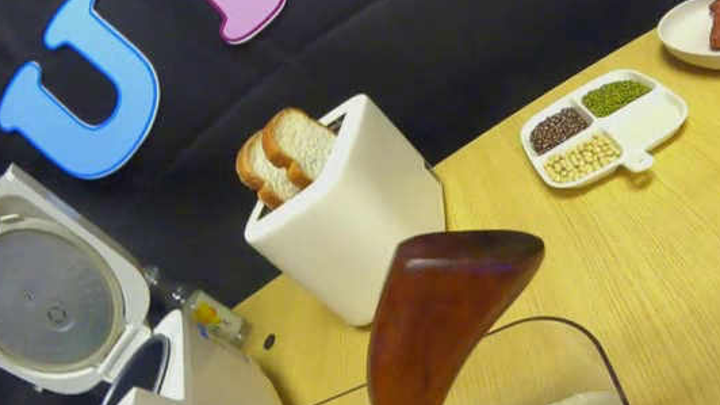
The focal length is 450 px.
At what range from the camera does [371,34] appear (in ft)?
1.92

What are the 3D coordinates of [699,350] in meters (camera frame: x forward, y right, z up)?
(0.177, 0.191, -0.093)

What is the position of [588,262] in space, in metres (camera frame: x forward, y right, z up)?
(0.293, 0.171, -0.049)

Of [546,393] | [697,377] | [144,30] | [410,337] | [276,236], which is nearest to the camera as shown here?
[410,337]

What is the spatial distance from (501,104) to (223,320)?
557mm

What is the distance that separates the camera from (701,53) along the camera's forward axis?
0.30 m

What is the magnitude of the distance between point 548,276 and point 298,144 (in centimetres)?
24.2

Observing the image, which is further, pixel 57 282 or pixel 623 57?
pixel 623 57

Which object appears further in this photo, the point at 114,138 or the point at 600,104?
the point at 114,138

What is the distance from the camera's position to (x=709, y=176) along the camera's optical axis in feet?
0.83

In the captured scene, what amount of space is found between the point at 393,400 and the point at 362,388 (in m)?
0.30

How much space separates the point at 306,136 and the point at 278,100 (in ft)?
0.96

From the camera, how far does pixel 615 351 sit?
0.22 metres

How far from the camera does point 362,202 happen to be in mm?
342

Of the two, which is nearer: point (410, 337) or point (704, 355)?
point (410, 337)

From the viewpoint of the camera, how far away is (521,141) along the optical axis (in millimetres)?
478

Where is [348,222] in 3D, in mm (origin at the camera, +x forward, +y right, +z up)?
(349, -9, -18)

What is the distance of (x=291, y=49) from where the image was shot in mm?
599

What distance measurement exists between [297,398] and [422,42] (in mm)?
552

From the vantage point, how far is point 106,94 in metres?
0.61

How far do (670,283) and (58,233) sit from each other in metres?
0.53

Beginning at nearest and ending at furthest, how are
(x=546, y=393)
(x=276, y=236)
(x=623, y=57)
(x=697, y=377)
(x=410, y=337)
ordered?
(x=410, y=337) → (x=697, y=377) → (x=546, y=393) → (x=276, y=236) → (x=623, y=57)

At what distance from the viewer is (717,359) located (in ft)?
0.54
